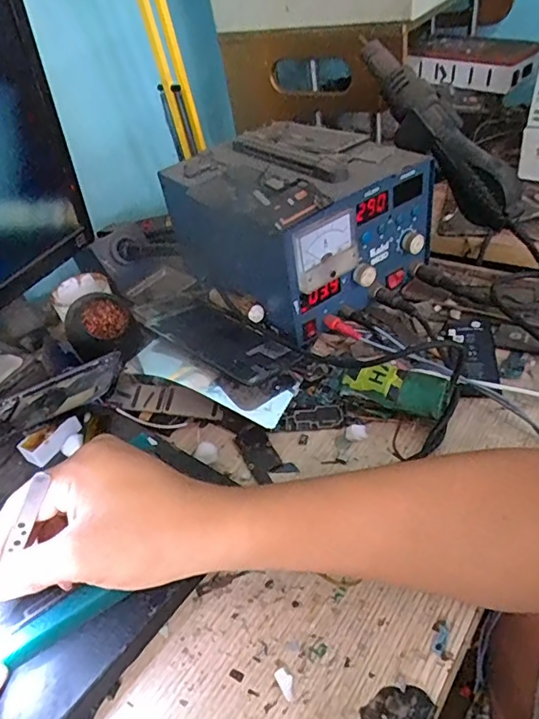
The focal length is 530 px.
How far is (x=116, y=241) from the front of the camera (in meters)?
0.622

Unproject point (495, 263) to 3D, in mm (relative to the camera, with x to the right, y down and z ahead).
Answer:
(276, -117, 640)

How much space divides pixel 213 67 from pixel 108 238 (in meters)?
0.347

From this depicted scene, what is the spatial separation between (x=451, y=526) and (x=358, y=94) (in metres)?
0.558

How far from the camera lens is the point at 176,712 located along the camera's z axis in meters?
0.304

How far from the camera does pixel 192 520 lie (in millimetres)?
280

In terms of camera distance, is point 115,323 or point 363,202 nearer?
point 363,202

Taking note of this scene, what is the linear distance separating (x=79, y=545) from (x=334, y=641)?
16.3cm

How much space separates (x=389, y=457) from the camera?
403 mm

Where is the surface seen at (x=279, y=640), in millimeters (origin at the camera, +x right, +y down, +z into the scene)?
(6, 172, 322)

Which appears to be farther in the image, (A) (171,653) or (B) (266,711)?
(A) (171,653)

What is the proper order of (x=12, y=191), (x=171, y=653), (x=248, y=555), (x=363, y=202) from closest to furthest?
(x=248, y=555) → (x=171, y=653) → (x=363, y=202) → (x=12, y=191)

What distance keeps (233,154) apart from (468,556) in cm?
44.7

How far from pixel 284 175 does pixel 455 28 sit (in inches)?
28.54

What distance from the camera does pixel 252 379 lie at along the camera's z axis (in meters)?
0.435

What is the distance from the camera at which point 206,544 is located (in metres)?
0.282

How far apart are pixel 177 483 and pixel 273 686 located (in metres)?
0.132

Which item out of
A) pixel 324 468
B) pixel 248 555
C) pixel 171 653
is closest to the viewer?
pixel 248 555

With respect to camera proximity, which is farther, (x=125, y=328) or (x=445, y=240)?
(x=445, y=240)

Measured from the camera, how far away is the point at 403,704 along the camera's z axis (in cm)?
28.7

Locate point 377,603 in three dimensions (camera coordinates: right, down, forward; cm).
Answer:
(6.8, 15.2, 32.9)

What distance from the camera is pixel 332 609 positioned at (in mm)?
331

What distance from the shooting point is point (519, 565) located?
283 millimetres
